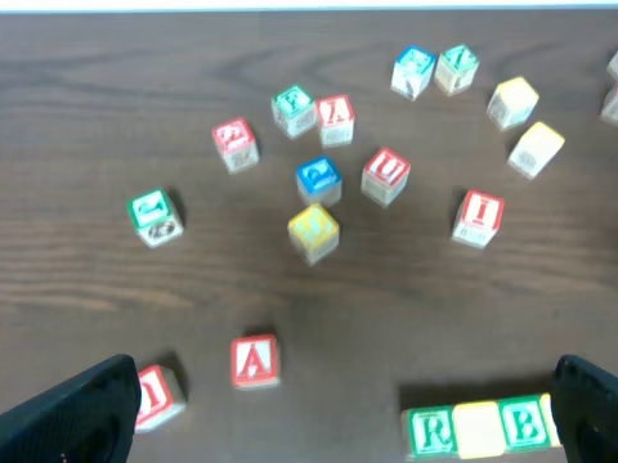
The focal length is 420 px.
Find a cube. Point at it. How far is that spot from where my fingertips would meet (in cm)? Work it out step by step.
Where the fingertips would meet: pixel (337, 380), depth ≈ 9.5 cm
Cube: pixel (254, 363), depth ≈ 28.4 cm
Forward = object depth − fingertip depth = 28.4 − 9.5 = 18.9 cm
Right of the fingertips ≈ -5.8 cm
Down from the fingertips ≈ 5.5 cm
Total distance = √(forward² + right² + down²) = √(18.9² + (-5.8)² + 5.5²) = 20.5 cm
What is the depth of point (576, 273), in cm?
34.9
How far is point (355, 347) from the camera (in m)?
0.32
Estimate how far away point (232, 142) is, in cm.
36.2
